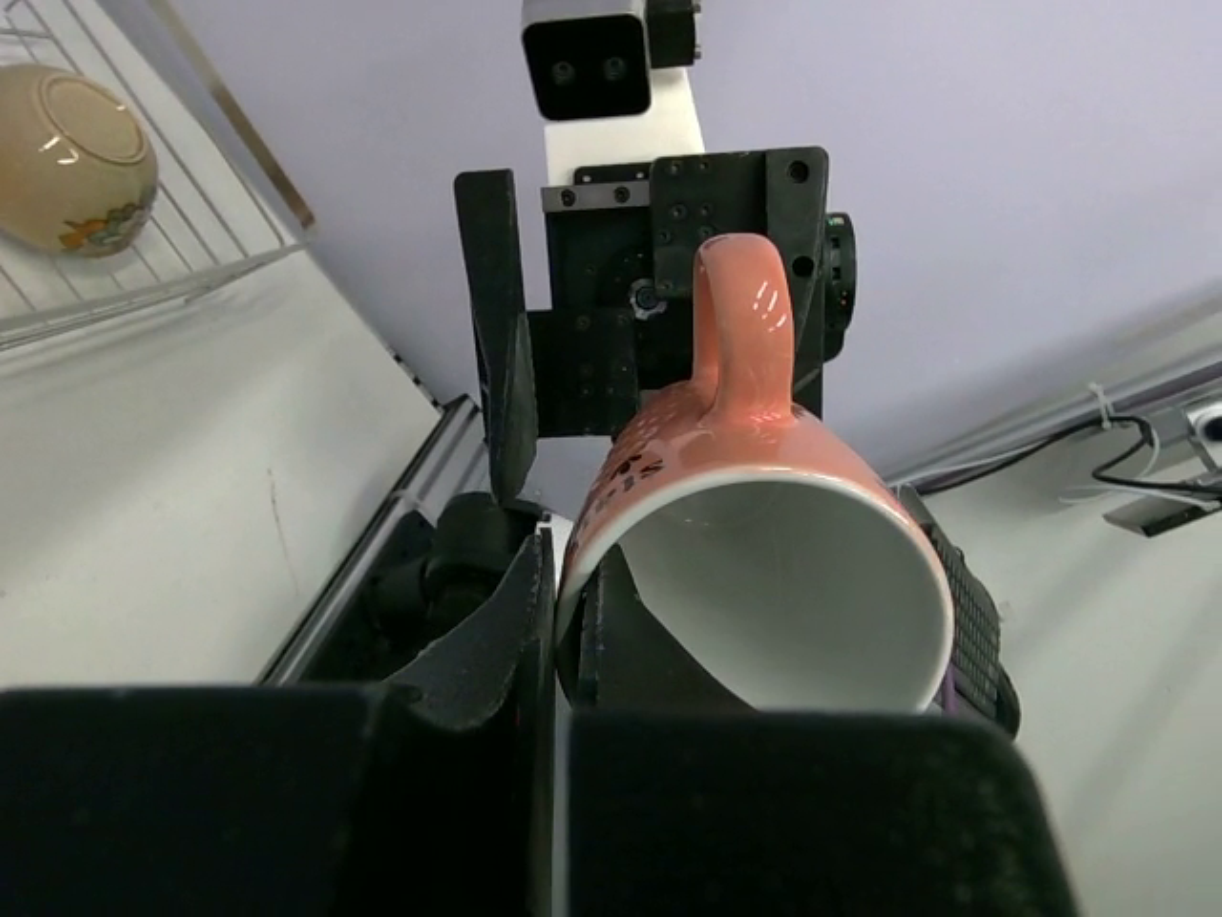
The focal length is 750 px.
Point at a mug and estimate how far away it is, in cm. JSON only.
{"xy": [79, 161], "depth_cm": 42.4}
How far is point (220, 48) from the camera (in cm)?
63.7
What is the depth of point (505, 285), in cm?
25.5
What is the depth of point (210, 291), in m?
0.57
